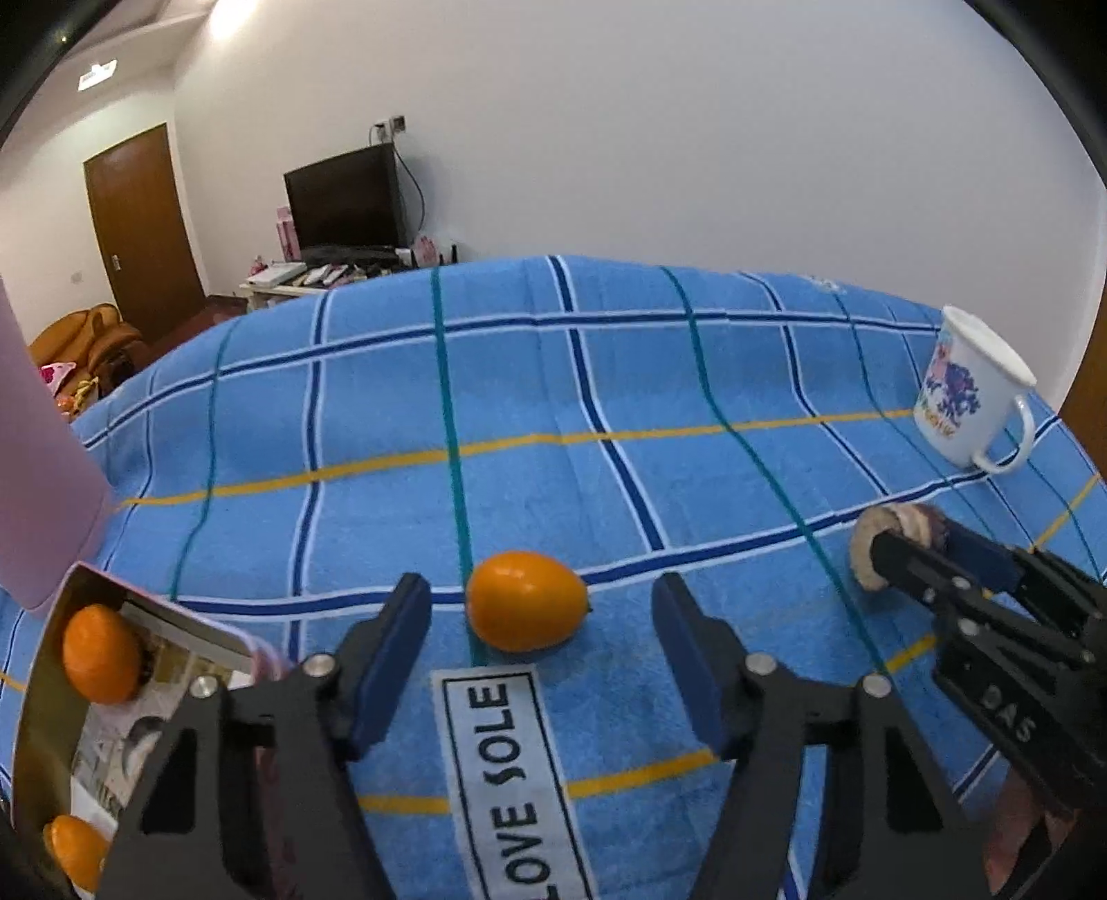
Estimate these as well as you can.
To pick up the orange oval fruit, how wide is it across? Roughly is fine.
0.04 meters

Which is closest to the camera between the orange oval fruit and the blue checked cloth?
The orange oval fruit

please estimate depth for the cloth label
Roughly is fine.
0.11 meters

